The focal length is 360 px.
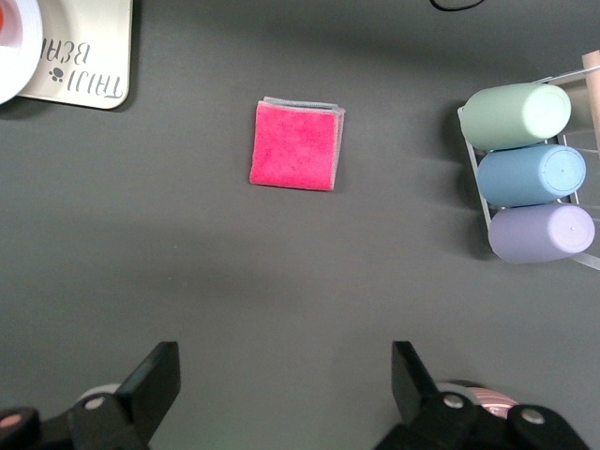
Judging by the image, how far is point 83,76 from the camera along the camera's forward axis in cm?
51.2

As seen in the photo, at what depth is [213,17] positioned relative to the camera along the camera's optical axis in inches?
19.47

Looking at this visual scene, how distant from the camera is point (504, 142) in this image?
40.9 centimetres

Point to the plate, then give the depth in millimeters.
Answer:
(18,48), 492 millimeters

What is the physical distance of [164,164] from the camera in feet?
1.752

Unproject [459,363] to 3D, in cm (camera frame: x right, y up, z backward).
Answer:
(25.3, -22.0, -58.0)

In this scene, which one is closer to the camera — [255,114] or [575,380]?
[255,114]

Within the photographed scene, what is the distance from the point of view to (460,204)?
53.3 centimetres

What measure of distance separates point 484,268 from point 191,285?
45.2 centimetres

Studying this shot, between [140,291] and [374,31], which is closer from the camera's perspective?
[374,31]

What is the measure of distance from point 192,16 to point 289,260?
1.215 ft

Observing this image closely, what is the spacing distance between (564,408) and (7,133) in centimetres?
97.4

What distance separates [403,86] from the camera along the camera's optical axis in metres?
0.504

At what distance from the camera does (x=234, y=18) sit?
19.44 inches

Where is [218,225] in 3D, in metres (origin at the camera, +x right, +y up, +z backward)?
(-0.127, 0.001, -0.549)

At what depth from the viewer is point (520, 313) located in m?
0.563

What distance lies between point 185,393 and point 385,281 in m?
0.383

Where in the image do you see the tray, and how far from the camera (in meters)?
(85, 55), 0.508 meters

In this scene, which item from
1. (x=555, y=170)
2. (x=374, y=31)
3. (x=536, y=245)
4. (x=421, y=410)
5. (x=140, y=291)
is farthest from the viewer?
(x=140, y=291)
